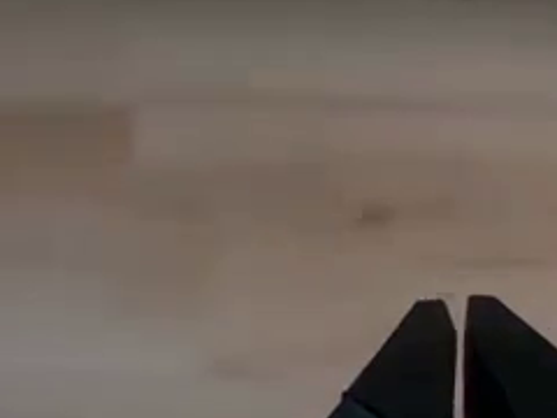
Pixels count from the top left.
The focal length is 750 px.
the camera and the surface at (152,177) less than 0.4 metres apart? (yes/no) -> yes
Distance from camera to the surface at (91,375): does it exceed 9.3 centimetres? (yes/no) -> yes
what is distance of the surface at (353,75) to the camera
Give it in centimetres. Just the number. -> 20
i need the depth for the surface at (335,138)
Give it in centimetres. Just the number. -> 20
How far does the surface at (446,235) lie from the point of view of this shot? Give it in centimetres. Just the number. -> 20
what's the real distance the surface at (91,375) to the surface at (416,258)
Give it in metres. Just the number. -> 0.09
